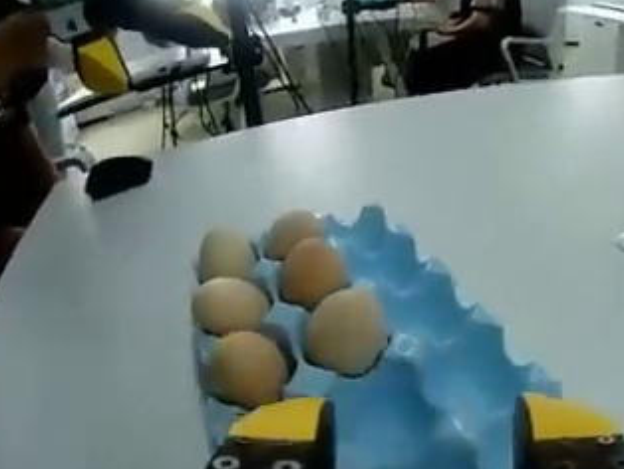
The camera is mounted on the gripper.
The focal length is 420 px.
Question: Can you estimate how far the point at <247, 197> is from the point at <595, 132>?
Options: 95 cm | 65 cm | 44 cm | 140 cm
Answer: 44 cm

Question: Can you estimate how far the point at <277, 229> is from the point at <428, 24>?
Options: 54 cm | 199 cm | 104 cm | 382 cm
Answer: 199 cm

Question: Can you estimate how far the point at <82, 167> is from the point at <225, 58>?
Options: 39 cm | 62 cm
Answer: 62 cm

Question: What's the depth of the point at <225, 58> in this frame?
Options: 69 cm | 36 cm | 10 cm | 19 cm
Answer: 69 cm

